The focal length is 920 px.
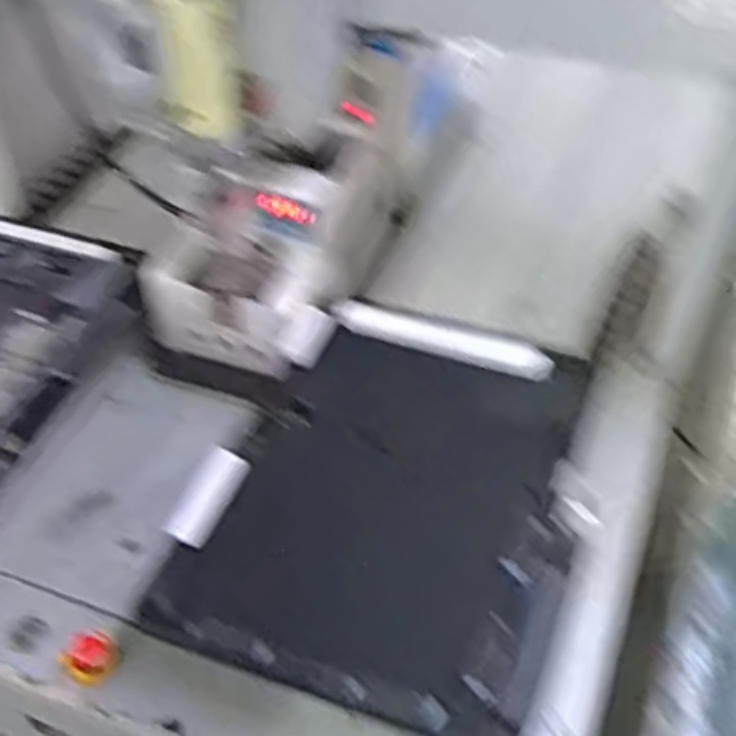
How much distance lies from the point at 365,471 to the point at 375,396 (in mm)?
54

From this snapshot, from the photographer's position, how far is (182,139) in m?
0.573

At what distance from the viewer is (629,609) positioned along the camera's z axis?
59.7cm

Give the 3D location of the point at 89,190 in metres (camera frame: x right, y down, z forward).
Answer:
(-0.272, -0.173, 0.893)

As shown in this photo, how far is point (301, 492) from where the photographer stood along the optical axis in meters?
0.575

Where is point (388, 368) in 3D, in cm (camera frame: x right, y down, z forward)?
(1.3, 0.1, 61.7)

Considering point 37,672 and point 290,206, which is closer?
point 37,672

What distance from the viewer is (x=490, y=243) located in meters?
0.850

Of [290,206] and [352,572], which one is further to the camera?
[290,206]

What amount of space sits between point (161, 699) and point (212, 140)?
1.148 ft

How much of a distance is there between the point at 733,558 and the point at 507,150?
469 mm

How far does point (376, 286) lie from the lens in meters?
0.778

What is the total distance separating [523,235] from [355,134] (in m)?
0.226

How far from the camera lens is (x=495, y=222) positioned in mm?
862

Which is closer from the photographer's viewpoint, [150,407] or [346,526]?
[346,526]

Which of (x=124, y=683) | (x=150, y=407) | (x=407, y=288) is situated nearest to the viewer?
(x=124, y=683)

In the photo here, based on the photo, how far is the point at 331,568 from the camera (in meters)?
0.552

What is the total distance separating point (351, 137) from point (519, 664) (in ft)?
1.303

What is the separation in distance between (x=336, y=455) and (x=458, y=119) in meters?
0.443

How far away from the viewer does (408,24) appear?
0.622 m

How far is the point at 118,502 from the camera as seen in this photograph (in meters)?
0.625

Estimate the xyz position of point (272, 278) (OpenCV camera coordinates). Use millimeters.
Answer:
(-69, -63, 664)

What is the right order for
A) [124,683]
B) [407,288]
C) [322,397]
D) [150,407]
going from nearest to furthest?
[124,683], [322,397], [150,407], [407,288]
